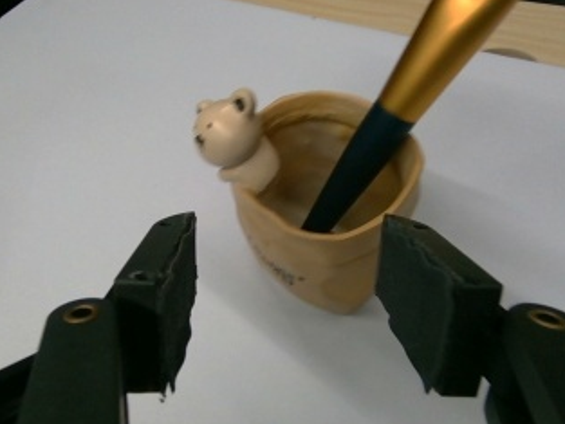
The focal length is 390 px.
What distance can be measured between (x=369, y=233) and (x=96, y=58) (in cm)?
35.4

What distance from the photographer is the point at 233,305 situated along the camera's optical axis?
0.21 meters

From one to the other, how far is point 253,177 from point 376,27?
24.9 centimetres

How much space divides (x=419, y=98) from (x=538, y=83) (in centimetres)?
17.2

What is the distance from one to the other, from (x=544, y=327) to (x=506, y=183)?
17.7 centimetres

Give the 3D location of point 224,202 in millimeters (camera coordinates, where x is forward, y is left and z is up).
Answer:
(246, 37, 6)

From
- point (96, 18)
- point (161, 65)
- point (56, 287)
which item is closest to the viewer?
point (56, 287)

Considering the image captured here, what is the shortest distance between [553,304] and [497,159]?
84mm

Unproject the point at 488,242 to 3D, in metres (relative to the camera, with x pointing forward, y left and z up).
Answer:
(0.205, -0.102, -0.015)

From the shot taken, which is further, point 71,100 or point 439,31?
point 71,100

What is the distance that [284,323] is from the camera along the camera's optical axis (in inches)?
7.83

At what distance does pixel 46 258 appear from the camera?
0.25m

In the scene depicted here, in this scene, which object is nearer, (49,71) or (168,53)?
(168,53)

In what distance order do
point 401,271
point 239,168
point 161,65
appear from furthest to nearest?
1. point 161,65
2. point 239,168
3. point 401,271

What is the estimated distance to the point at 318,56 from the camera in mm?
305

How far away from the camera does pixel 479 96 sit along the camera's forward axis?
0.853ft

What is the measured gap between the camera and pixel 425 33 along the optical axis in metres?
0.12

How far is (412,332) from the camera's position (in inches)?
3.37

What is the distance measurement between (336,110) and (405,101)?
4.5 cm

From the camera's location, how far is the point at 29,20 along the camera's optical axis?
1.481 ft

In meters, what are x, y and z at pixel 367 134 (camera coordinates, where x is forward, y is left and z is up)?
(0.148, -0.031, 0.029)

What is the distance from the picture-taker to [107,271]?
237 millimetres

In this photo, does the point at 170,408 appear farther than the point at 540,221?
No
